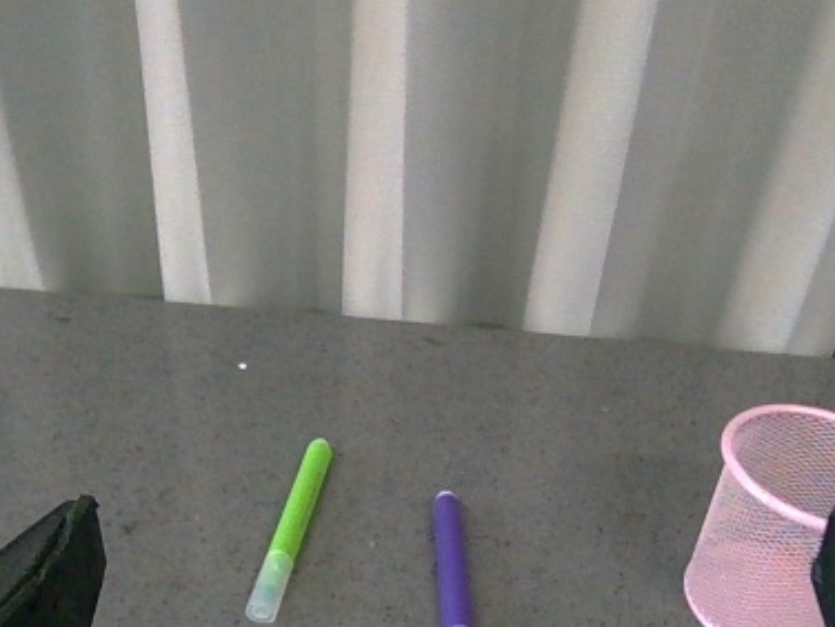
Question: How far off is the green marker from the hand's fingertips? Answer in a sentence.
Answer: The distance separating the green marker from the fingertips is 355 mm.

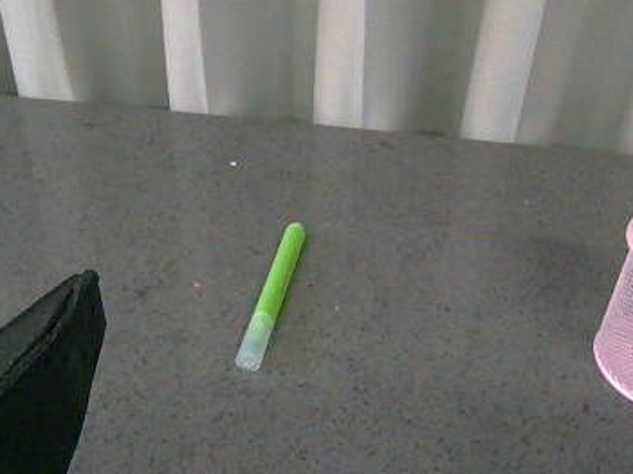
Question: How far off is the green marker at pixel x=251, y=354 from the hand's fingertips? Answer in a sentence.
Answer: The distance separating the green marker from the fingertips is 360 mm.

